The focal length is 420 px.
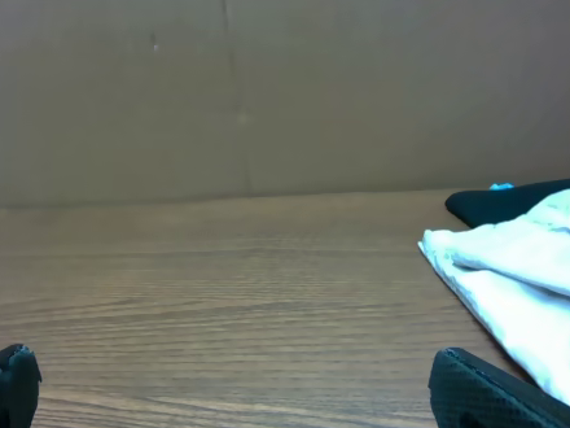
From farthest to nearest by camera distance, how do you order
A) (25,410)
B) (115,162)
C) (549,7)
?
1. (115,162)
2. (549,7)
3. (25,410)

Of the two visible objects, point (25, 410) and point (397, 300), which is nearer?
point (25, 410)

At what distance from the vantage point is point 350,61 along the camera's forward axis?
0.548m

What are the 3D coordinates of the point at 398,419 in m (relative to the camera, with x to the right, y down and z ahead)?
(0.075, 0.138, 0.292)

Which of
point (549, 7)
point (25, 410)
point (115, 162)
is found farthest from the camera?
point (115, 162)

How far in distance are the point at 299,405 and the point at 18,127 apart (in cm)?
59.0

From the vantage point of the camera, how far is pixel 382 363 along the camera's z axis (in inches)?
13.23

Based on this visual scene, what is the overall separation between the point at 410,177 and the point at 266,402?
1.369ft

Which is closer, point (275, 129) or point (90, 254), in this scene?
point (90, 254)

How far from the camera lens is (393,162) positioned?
616 mm

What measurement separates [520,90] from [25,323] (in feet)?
2.102

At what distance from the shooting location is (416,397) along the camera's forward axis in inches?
12.07

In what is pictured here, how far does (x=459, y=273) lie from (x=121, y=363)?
31.7cm

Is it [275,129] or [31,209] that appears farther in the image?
[31,209]

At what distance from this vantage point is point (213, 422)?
293 mm

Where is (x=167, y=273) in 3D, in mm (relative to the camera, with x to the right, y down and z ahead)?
(-135, 68, 471)

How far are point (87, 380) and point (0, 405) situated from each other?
0.974 feet

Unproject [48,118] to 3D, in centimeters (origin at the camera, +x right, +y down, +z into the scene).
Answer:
(-35.9, -14.5, 59.8)

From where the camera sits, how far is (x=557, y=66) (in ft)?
1.801

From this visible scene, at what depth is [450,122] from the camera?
586mm

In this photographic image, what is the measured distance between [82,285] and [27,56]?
347 millimetres

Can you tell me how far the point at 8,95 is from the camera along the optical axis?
58.3cm

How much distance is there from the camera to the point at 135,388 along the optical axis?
0.322 m
